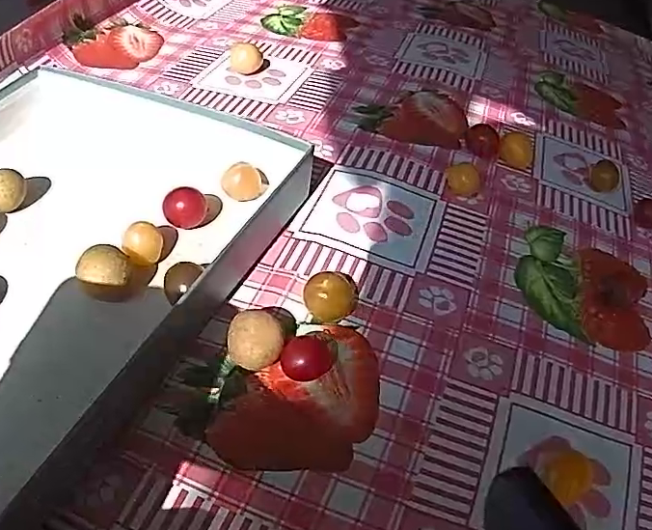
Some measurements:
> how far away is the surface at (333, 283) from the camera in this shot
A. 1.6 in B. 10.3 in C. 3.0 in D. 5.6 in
B. 10.3 in
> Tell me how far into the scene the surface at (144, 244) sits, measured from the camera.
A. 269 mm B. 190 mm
A. 269 mm
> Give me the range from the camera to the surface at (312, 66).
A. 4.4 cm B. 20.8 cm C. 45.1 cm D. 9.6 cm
C. 45.1 cm
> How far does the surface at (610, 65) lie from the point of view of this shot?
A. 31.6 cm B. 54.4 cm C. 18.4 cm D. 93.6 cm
B. 54.4 cm
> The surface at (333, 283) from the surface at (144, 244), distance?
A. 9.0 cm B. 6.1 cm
A. 9.0 cm
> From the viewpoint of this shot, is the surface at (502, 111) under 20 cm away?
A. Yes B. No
B. No
